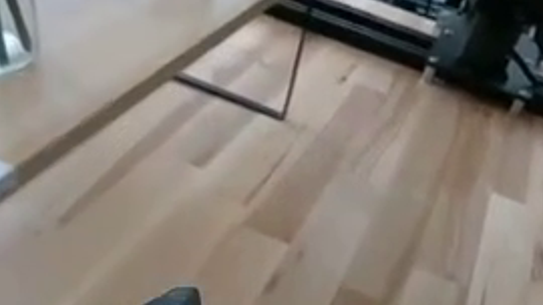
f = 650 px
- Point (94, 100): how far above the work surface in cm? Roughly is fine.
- Approx. 15 cm.
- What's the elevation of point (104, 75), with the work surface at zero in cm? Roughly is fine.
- Approx. 15 cm.
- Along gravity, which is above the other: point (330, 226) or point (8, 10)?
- Point (8, 10).
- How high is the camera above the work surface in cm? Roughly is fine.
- Approx. 30 cm.
